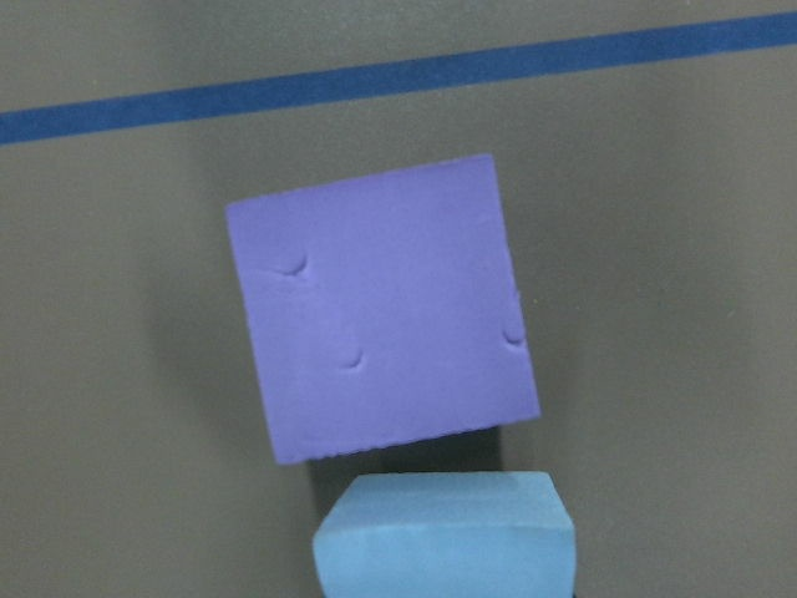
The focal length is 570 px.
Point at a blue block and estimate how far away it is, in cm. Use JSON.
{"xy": [446, 536], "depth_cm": 13.2}
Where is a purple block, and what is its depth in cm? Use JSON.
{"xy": [380, 305], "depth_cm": 12.9}
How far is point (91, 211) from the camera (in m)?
0.190
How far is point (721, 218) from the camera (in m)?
0.188
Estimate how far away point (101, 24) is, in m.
0.185
